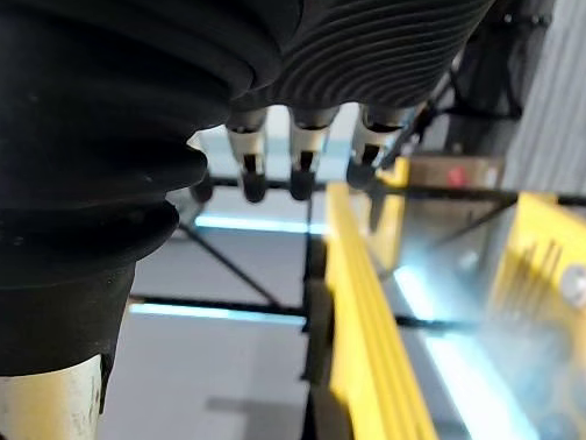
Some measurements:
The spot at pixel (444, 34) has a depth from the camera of 8 cm.
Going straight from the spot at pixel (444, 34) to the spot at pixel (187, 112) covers 6 cm.
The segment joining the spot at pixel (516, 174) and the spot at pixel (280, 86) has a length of 143 cm.
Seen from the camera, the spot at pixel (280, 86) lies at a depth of 9 cm.
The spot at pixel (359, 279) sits 61 cm from the camera.
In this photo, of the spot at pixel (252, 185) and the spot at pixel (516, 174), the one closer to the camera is the spot at pixel (252, 185).
